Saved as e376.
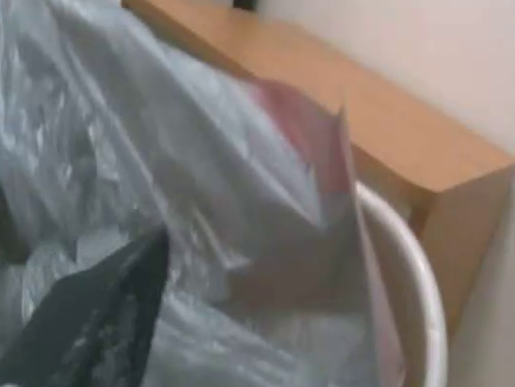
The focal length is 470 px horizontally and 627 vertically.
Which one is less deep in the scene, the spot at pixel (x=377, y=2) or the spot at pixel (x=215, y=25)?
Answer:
The spot at pixel (x=215, y=25)
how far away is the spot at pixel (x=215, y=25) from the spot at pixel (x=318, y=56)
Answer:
0.163 m
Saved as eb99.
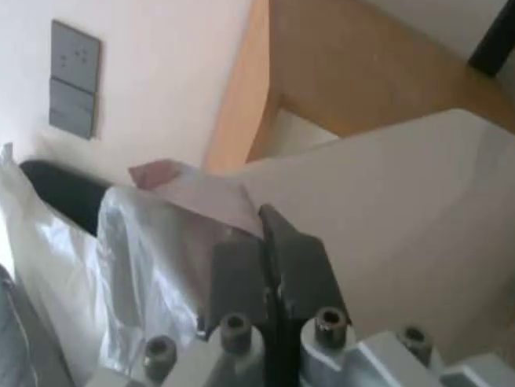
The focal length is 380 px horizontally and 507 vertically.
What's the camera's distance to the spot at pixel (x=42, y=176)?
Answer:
0.805 m
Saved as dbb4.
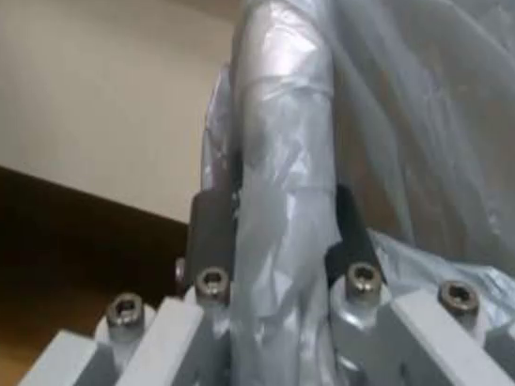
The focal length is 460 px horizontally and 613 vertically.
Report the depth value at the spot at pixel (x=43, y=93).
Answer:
0.341 m
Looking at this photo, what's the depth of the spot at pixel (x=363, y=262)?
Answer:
0.109 m
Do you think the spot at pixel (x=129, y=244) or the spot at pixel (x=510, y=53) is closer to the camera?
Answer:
The spot at pixel (x=510, y=53)
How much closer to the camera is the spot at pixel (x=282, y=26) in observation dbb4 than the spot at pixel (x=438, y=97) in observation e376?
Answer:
0.523 m
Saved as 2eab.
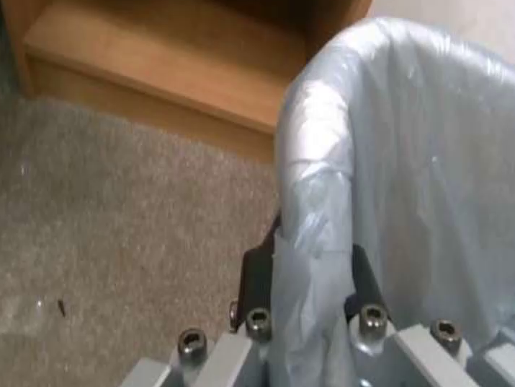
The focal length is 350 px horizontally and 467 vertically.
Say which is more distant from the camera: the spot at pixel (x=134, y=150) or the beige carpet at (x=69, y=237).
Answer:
The spot at pixel (x=134, y=150)
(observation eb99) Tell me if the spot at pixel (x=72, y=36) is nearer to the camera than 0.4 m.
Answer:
No
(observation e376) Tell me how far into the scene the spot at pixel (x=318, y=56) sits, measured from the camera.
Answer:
0.642 m
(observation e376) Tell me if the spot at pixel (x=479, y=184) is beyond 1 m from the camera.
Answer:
No
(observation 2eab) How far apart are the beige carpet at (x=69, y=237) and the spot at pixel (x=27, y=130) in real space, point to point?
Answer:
0.130 m
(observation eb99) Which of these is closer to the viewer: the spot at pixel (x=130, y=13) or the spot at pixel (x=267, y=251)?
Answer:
The spot at pixel (x=267, y=251)
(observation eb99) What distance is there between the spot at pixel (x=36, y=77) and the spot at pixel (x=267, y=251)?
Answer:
0.740 m
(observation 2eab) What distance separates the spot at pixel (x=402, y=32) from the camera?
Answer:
0.153 m
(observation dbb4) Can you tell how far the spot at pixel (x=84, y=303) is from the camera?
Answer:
0.579 m
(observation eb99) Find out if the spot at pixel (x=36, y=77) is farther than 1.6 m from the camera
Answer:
No
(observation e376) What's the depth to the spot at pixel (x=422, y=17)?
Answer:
0.655 m
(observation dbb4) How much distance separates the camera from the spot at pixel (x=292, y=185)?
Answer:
0.110 m
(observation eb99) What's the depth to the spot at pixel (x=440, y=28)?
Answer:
0.706 m
